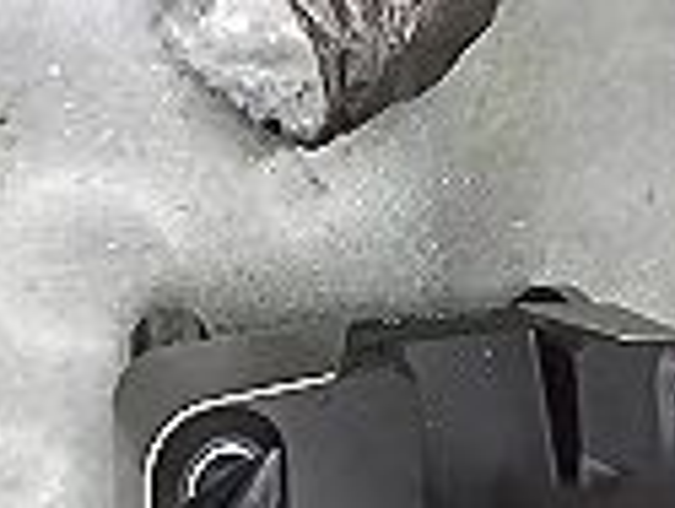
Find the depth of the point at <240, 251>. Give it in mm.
about 637 millimetres
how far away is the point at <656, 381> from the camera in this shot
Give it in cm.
about 55.9 centimetres
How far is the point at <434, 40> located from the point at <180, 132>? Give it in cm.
about 31.3 centimetres
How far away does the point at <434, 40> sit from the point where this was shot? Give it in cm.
about 50.7 centimetres
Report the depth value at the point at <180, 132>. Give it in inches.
about 23.5 inches
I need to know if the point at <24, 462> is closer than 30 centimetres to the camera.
no
